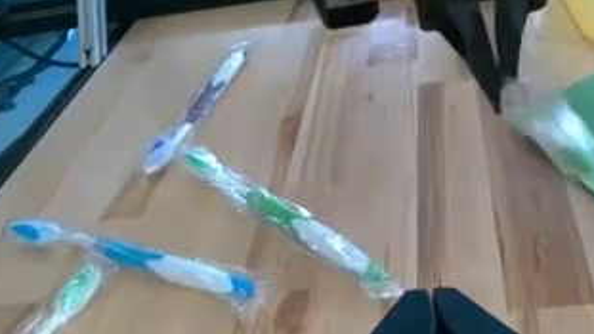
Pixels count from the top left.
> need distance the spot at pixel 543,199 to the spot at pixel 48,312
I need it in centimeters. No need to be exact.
28 cm
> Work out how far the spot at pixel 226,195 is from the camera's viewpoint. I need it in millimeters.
415 mm
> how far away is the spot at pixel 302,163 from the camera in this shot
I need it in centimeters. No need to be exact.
43 cm
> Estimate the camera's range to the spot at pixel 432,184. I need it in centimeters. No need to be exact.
37 cm
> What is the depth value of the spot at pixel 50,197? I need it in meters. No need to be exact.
0.46 m
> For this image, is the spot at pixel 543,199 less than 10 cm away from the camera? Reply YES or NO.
NO
